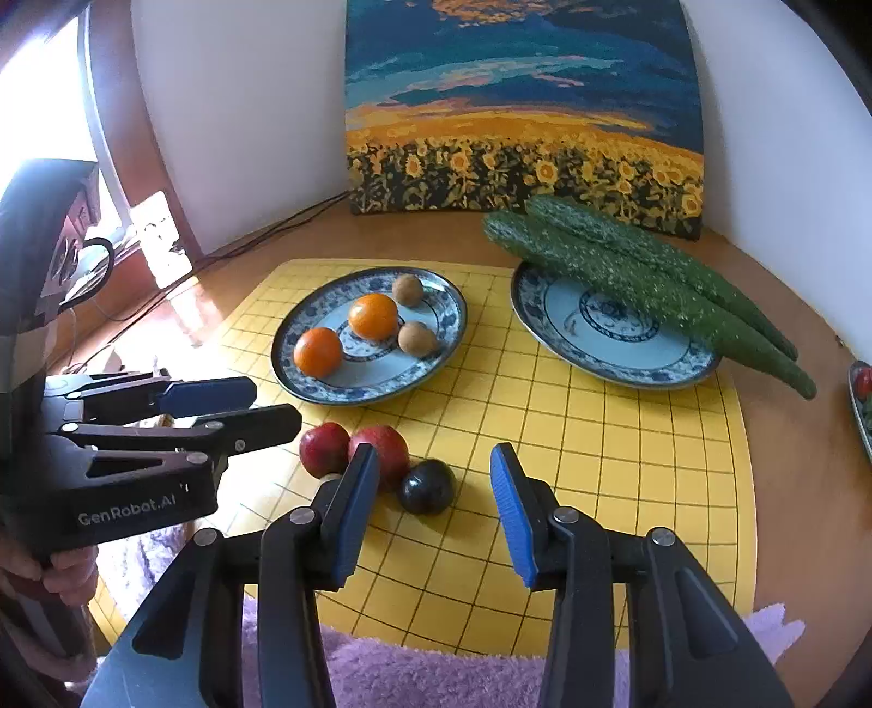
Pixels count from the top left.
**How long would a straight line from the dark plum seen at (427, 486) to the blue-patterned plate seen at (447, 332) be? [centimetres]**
Around 11.9 cm.

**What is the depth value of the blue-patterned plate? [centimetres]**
About 23.1 cm from the camera.

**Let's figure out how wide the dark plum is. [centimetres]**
It measures about 2.6 cm.

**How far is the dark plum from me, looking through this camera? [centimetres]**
I'd estimate 14.0 cm.

